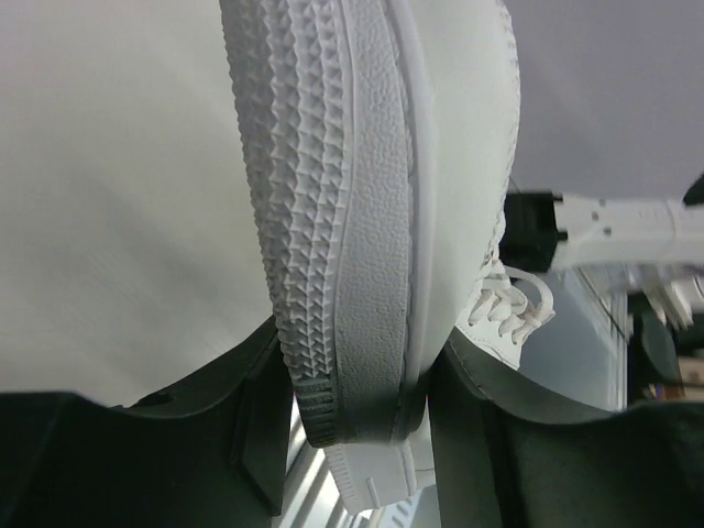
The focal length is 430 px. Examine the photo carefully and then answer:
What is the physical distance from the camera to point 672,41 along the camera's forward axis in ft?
1.828

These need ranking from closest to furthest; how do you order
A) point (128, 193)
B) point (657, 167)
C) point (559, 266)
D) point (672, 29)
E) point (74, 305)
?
point (74, 305) < point (128, 193) < point (559, 266) < point (672, 29) < point (657, 167)

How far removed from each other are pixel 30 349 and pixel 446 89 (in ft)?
0.923

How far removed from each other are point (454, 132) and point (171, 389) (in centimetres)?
6.9

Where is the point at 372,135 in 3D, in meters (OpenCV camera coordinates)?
(0.002, -0.018, 0.061)

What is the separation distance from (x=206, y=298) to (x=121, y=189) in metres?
0.098

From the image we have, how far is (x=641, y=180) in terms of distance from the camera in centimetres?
69.4

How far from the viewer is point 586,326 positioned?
2.727 ft

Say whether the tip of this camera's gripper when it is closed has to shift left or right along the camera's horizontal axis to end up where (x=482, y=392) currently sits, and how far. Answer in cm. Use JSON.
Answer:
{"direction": "right", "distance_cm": 2.2}

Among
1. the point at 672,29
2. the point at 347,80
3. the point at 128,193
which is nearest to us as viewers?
the point at 347,80

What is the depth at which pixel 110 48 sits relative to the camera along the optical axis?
325mm

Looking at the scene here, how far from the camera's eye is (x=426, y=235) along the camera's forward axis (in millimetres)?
69

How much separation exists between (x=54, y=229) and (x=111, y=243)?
0.033 m

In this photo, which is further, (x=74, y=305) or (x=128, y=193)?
(x=128, y=193)

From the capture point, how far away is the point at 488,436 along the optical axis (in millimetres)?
68

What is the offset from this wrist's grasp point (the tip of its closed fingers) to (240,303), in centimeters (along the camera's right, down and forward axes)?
(-9.5, 1.2, 19.5)

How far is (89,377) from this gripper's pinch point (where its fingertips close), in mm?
205

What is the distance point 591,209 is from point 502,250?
91mm

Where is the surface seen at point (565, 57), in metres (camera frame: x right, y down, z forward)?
(0.300, -0.298, 0.612)

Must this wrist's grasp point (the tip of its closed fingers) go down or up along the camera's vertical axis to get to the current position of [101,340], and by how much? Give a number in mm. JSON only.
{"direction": "down", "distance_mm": 29}

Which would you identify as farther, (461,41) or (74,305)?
(74,305)

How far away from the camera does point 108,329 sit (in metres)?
0.274

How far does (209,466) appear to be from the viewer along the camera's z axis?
2.46 inches

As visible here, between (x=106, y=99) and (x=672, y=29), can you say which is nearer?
(x=106, y=99)

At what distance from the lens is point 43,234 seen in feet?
0.862

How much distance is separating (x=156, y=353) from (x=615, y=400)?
2.813 ft

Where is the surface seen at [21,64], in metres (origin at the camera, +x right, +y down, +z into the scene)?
(-0.221, -0.132, 0.280)
